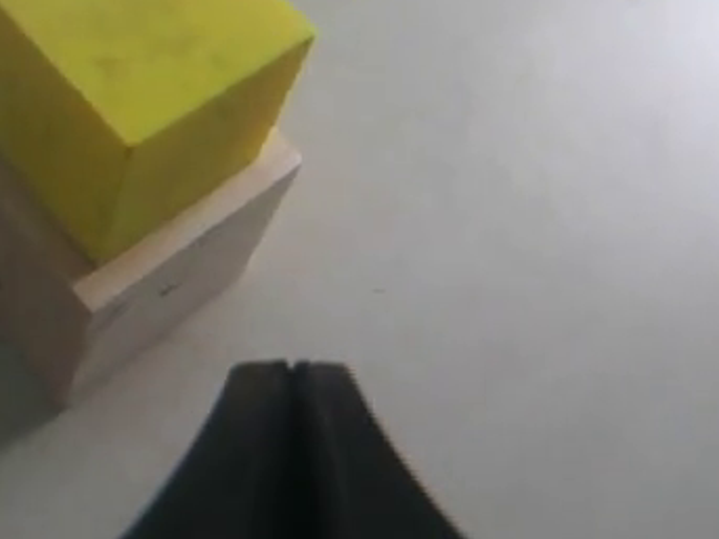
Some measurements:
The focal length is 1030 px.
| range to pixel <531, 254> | 41.1cm. |
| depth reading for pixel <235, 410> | 10.3cm. |
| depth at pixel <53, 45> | 21.9cm. |
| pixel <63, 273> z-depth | 26.2cm. |
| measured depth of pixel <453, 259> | 39.8cm. |
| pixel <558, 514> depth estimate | 36.7cm. |
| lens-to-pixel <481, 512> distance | 35.8cm. |
